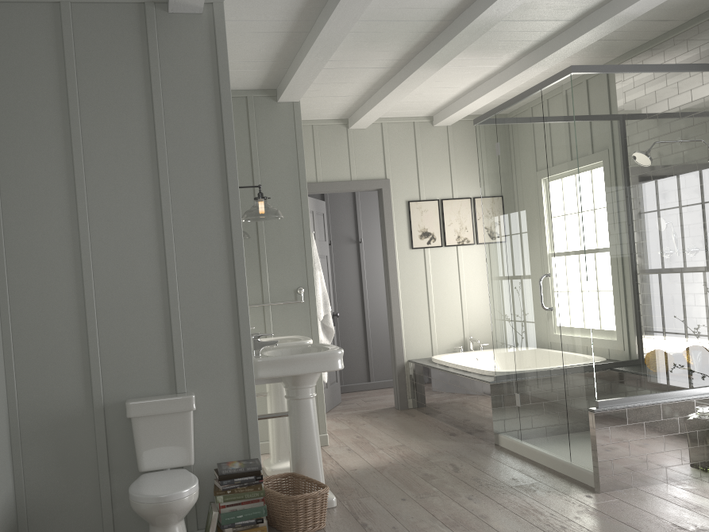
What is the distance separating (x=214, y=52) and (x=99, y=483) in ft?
7.28

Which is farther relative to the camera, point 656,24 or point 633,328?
point 656,24

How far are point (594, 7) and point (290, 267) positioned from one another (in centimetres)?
270

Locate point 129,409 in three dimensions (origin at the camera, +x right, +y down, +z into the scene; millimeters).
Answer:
(-1068, 679, 3250)

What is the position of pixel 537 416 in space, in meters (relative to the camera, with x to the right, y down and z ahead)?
(1.18, 0.97, 4.59)

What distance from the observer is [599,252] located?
401cm

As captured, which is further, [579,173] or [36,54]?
[579,173]

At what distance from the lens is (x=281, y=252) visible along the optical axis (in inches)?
212

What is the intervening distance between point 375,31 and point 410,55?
0.62 meters

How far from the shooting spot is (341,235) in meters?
7.95

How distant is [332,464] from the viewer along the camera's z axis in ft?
15.9

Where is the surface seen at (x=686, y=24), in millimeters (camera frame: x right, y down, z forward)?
(2167, -1580, 4779)

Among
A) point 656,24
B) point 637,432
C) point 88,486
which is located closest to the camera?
point 88,486

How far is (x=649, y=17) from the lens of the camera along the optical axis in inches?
182

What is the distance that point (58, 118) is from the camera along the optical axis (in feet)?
10.9

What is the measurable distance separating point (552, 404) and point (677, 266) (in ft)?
3.58

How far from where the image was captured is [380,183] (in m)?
6.69

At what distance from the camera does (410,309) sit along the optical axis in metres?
6.75

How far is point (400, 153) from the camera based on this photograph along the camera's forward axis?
6781 mm

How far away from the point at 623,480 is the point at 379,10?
9.70ft

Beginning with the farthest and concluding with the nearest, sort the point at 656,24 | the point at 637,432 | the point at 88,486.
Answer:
the point at 656,24 > the point at 637,432 > the point at 88,486

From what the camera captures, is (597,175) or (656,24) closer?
(597,175)

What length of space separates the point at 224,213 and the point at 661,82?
2610mm
